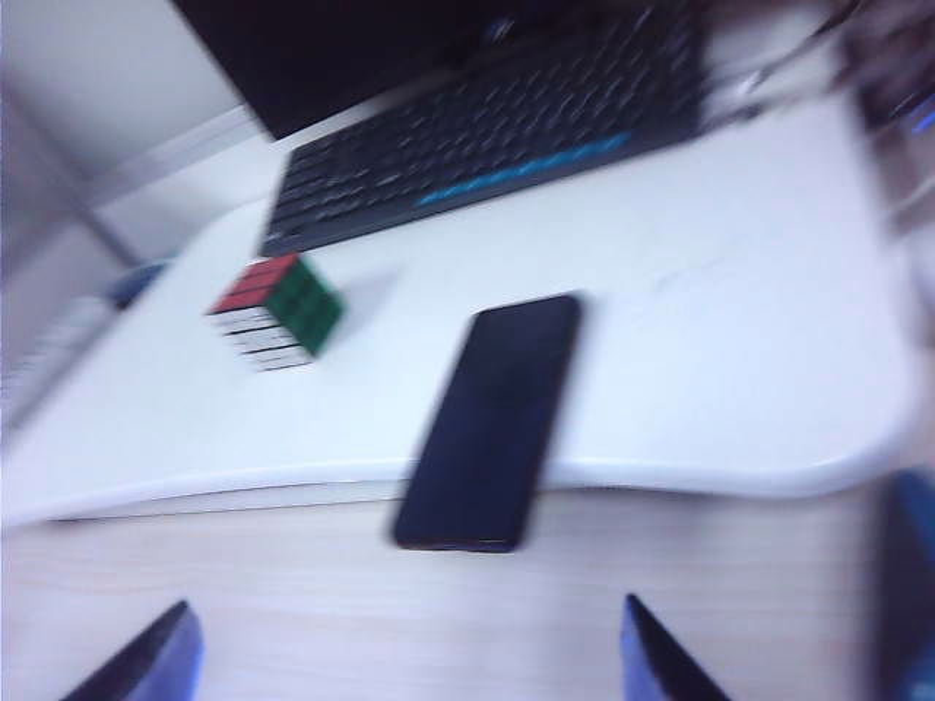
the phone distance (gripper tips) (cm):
22.5
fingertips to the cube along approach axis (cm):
33.0
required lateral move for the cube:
left
